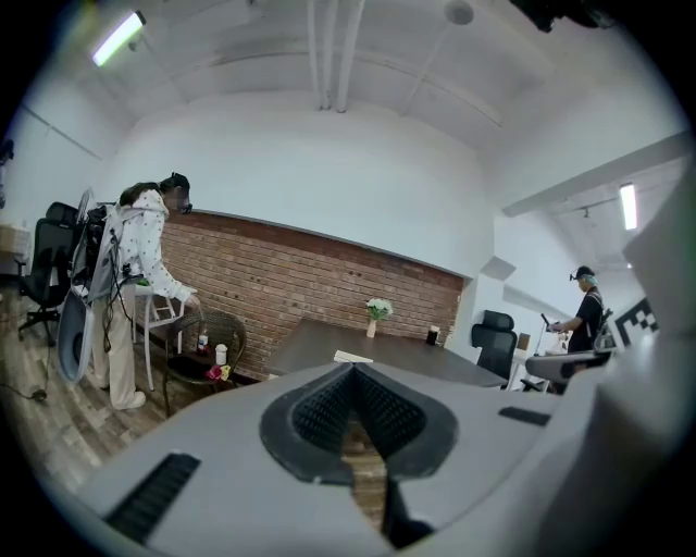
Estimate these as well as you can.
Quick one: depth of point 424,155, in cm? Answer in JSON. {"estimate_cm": 131.3}
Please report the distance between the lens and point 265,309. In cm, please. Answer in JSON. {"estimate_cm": 122.2}
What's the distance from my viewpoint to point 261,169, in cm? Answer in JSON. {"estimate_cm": 112.2}
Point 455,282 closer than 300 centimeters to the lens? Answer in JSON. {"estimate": true}
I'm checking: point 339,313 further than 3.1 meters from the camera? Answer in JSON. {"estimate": false}
